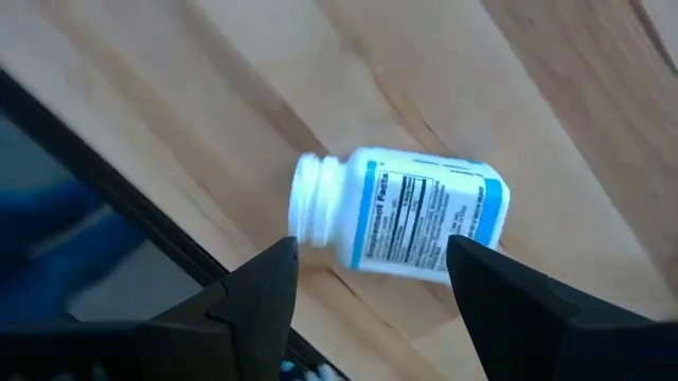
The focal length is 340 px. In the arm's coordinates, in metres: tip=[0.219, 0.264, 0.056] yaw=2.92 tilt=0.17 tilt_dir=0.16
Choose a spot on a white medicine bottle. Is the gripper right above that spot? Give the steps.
White medicine bottle: at (382, 204)
Where the gripper would land: (384, 208)
Gap right in the image ~ -0.001 m
Gap up in the image ~ 0.001 m
Image right, in the arm's axes = (cos(yaw), sin(yaw)) = (cos(2.92), sin(2.92)) = (-0.976, 0.220)
Image up, in the arm's axes = (-sin(yaw), cos(yaw)) = (-0.220, -0.976)
Move = gap right * image right + gap up * image up = -0.001 * (-0.976, 0.220) + 0.001 * (-0.220, -0.976) = (0.001, -0.001) m
New position = tip + move = (0.219, 0.264) + (0.001, -0.001) = (0.220, 0.263) m
Distance to move = sqrt(0.001**2 + (-0.001)**2) = 0.001 m
Lined up (within 0.02 m)? 0.001 < 0.02, so yes
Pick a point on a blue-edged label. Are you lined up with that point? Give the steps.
Blue-edged label: at (368, 188)
Where the gripper would land: (384, 208)
Gap right in the image ~ -0.007 m
Gap up in the image ~ 0.007 m
Image right, in the arm's axes = (cos(yaw), sin(yaw)) = (cos(2.92), sin(2.92)) = (-0.976, 0.220)
Image up, in the arm's axes = (-sin(yaw), cos(yaw)) = (-0.220, -0.976)
Move = gap right * image right + gap up * image up = -0.007 * (-0.976, 0.220) + 0.007 * (-0.220, -0.976) = (0.005, -0.008) m
New position = tip + move = (0.219, 0.264) + (0.005, -0.008) = (0.224, 0.256) m
Distance to move = sqrt(0.005**2 + (-0.008)**2) = 0.009 m
Lined up (within 0.02 m)? 0.009 < 0.02, so yes
